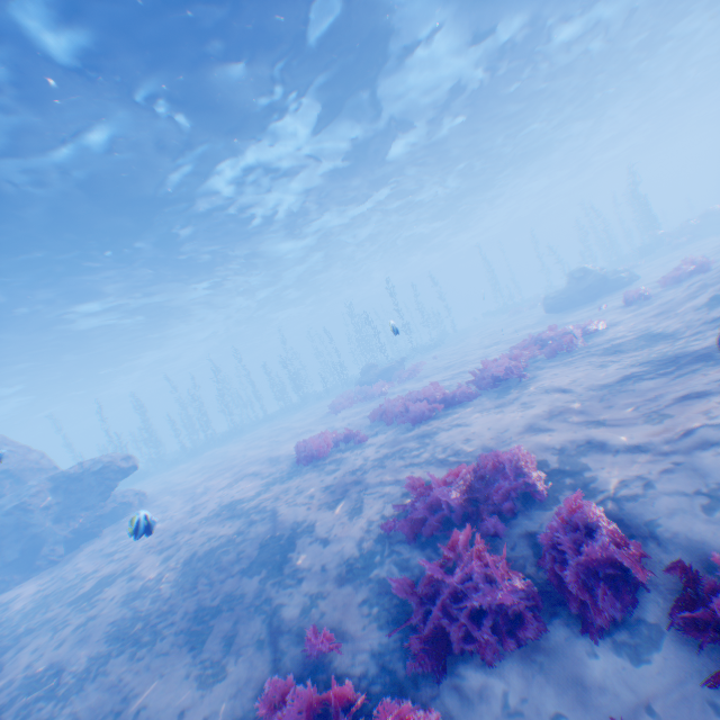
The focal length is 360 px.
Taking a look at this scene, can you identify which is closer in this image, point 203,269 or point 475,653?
point 475,653

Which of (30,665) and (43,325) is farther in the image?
(43,325)

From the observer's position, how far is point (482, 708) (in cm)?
358

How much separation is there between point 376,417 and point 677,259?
75.4ft

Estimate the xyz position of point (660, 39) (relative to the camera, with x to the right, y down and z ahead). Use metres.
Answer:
(18.10, -19.25, 21.66)

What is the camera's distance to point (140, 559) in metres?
9.56

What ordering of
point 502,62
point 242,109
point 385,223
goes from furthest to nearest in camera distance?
1. point 385,223
2. point 502,62
3. point 242,109

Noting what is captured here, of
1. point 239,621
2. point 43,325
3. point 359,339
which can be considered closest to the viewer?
point 239,621

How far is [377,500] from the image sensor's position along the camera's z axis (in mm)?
7215

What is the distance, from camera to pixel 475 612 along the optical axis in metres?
4.36

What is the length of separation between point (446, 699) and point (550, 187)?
57897 mm

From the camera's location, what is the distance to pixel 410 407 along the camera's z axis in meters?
11.1

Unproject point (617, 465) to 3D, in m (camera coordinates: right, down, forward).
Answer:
(3.53, 1.44, 4.94)

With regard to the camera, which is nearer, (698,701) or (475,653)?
(698,701)

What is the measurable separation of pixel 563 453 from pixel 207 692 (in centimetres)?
613

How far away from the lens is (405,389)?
1819 centimetres

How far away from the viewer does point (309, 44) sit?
11930 mm

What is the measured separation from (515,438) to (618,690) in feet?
13.6

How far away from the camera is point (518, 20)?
15.0m

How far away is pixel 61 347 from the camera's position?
29688 millimetres

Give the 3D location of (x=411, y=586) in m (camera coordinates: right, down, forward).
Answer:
(0.68, 3.00, 4.76)

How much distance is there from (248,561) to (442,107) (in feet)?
71.7

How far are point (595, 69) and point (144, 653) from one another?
32.7m
